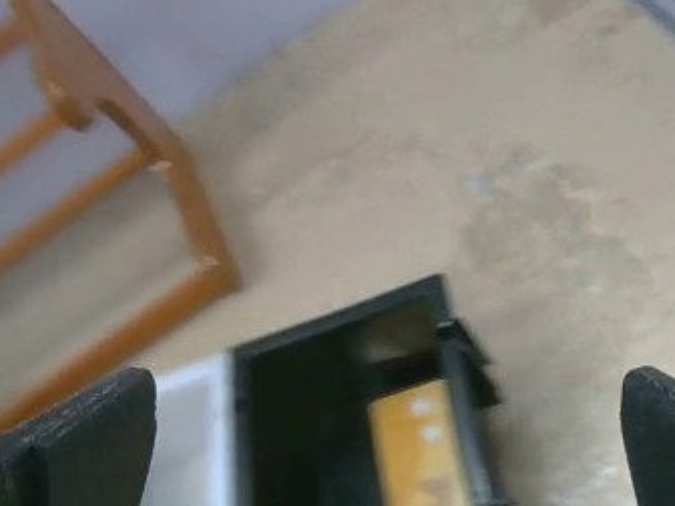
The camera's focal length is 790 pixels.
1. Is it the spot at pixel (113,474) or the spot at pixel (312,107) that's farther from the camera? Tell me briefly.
The spot at pixel (312,107).
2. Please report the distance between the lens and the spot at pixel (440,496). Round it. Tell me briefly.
Close to 38 centimeters.
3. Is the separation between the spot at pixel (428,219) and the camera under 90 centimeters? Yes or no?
Yes.
